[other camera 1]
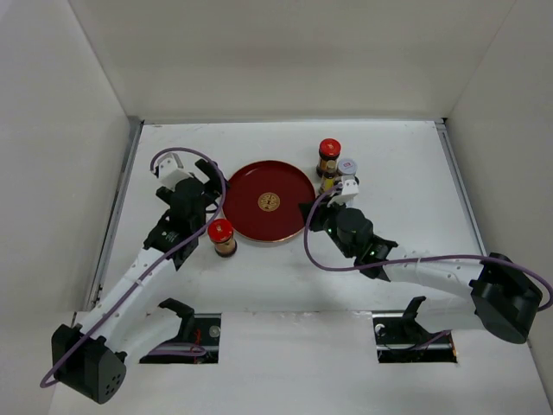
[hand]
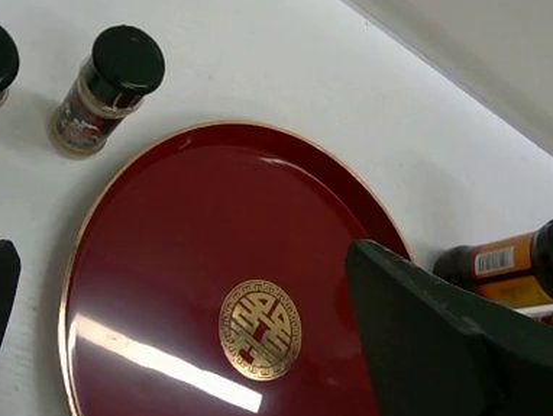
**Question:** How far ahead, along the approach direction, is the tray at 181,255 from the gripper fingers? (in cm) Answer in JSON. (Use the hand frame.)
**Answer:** {"result_cm": 13.3}

